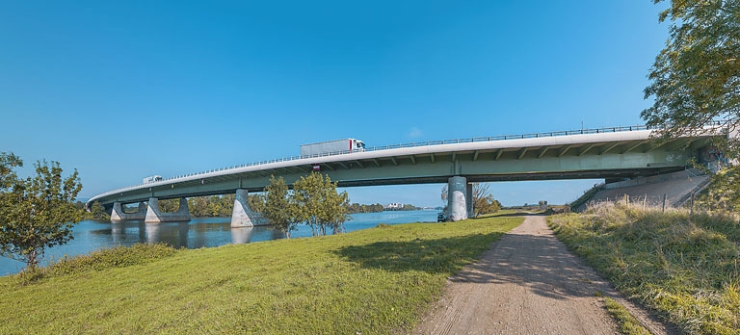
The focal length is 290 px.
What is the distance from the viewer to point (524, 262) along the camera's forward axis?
27.9 ft

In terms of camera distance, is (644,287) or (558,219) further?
(558,219)

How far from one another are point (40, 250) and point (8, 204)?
264 cm

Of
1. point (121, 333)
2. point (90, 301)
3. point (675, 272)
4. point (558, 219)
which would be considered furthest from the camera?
point (558, 219)

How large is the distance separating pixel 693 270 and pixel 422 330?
5.95m

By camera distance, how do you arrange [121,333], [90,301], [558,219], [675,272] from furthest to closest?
[558,219]
[90,301]
[675,272]
[121,333]

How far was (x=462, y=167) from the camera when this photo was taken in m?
34.9

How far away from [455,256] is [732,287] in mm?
5389

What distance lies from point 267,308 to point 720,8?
1161cm

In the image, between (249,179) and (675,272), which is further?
(249,179)

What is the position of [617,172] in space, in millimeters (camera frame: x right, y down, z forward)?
(29379, 630, 34000)

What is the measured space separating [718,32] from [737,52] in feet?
2.91

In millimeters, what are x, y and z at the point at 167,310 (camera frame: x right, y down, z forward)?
(-3981, 2808, 5613)

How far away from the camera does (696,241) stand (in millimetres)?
7453

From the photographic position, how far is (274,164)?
4406cm

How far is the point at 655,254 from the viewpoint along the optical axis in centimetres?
727

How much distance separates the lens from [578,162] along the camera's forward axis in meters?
31.2

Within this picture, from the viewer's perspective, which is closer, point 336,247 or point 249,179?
point 336,247

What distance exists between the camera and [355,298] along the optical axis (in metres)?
5.28

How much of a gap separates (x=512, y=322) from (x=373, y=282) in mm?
2822

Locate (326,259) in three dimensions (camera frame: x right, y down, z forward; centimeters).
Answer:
(-150, 314, 977)

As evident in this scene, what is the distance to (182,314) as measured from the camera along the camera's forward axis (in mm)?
5230

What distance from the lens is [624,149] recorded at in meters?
29.5
